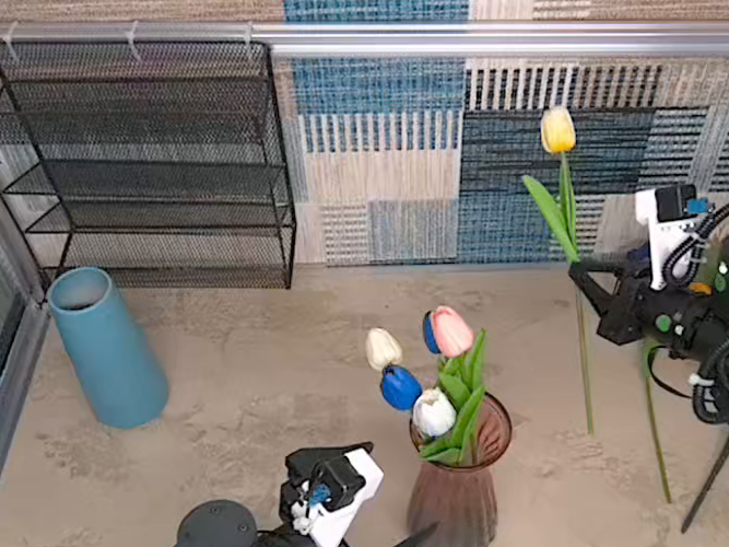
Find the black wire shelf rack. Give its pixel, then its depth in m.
(166, 163), 1.132 m
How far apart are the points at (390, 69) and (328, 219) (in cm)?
25.5
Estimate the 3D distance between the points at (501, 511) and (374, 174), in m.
0.496
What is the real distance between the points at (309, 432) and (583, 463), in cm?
34.5
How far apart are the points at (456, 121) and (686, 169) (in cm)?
34.5
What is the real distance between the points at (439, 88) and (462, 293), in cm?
30.1
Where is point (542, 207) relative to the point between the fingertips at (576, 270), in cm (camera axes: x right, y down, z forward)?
-4.1, -6.0, -3.4
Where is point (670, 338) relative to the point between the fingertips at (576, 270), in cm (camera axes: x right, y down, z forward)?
6.5, 7.2, -9.9
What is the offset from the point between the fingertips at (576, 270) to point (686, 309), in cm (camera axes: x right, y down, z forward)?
7.6, 4.5, -11.1
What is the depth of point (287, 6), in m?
0.960
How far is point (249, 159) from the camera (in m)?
1.136
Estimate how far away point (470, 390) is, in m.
0.788
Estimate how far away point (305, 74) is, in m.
1.035
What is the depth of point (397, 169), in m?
1.152
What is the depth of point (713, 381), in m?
0.684
